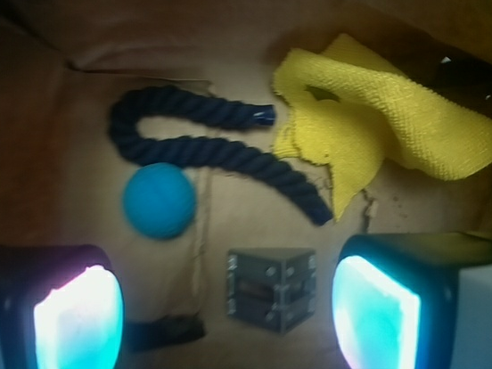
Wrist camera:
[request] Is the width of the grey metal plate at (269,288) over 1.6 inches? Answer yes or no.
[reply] yes
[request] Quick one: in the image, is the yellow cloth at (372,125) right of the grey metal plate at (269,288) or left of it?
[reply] right
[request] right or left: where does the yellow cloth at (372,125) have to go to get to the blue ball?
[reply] left
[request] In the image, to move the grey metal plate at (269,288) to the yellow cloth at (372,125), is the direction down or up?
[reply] up
